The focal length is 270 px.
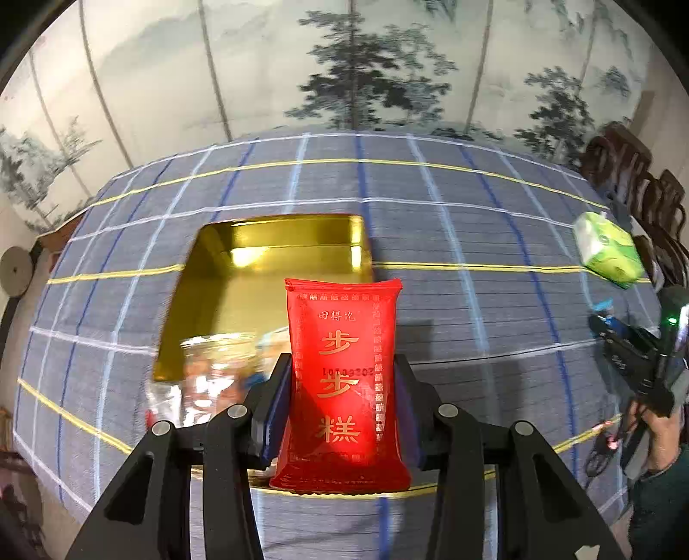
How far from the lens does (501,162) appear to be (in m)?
0.422

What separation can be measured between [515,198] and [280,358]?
1.441 feet

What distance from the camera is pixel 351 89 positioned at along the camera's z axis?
0.710 meters

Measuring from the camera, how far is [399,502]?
157 mm

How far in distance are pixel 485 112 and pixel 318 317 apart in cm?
116.3

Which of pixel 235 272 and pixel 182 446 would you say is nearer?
pixel 182 446

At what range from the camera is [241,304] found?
256 millimetres

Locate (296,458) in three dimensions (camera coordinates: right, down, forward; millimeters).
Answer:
(-19, 66, 91)

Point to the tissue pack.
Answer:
[607,250]

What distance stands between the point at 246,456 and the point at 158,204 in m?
0.460

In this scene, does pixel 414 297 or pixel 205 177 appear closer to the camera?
pixel 414 297

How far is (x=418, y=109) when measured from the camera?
788 mm

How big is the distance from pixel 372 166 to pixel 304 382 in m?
0.374

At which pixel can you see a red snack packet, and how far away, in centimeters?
[342,379], 10.4 centimeters

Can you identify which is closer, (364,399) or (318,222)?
(364,399)

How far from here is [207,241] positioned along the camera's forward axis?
0.258m

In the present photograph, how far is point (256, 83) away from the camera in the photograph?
0.674m

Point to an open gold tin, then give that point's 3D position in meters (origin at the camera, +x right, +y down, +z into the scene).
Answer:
(259, 276), at (-0.090, -0.018, 0.273)

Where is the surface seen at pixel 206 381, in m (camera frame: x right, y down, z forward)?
(-0.090, 0.057, 0.150)

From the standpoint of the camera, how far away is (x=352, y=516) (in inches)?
5.96
